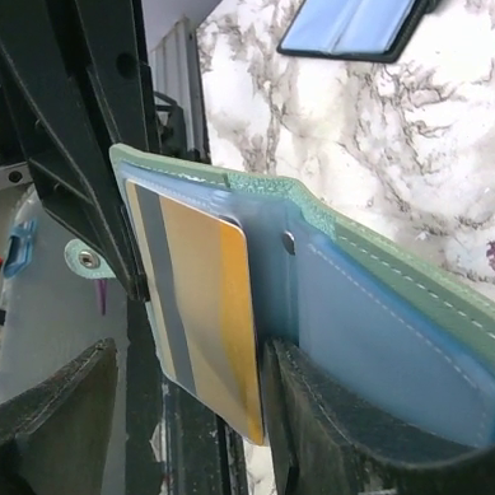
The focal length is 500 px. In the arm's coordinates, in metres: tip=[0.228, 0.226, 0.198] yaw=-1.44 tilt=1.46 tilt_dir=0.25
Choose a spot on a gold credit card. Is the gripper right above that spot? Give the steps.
Gold credit card: at (210, 320)
Spot straight below the gripper: (221, 359)
Offset right in the picture ≈ 0.004 m
Offset up in the picture ≈ 0.010 m
Picture right, in the arm's axes = (cos(yaw), sin(yaw)) = (cos(-1.44), sin(-1.44)) = (0.130, -0.991)
Picture up, in the arm's axes = (-sin(yaw), cos(yaw)) = (0.991, 0.130)
Move = offset right · picture right + offset up · picture up = 0.004 · (0.130, -0.991) + 0.010 · (0.991, 0.130) = (0.010, -0.003) m
New position = tip + move = (0.228, 0.226) + (0.010, -0.003) = (0.238, 0.223) m
Length of the move = √(0.010² + (-0.003)²) = 0.010 m
Lined up (within 0.02 m)? 0.010 < 0.02, so yes
